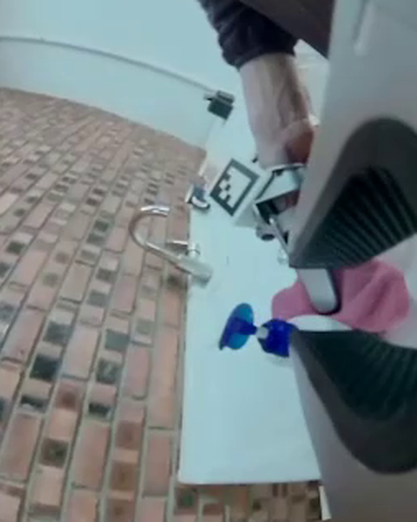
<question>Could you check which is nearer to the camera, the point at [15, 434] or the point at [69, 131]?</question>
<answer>The point at [15, 434].</answer>
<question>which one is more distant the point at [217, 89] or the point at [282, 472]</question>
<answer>The point at [217, 89].</answer>
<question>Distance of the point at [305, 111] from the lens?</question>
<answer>0.240 meters.</answer>
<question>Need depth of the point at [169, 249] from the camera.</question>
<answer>0.716 meters.</answer>
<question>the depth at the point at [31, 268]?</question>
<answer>0.498 meters.</answer>
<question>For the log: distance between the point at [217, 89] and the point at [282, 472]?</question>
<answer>1.837 meters.</answer>
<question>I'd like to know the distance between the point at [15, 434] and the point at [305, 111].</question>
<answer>0.596 meters.</answer>
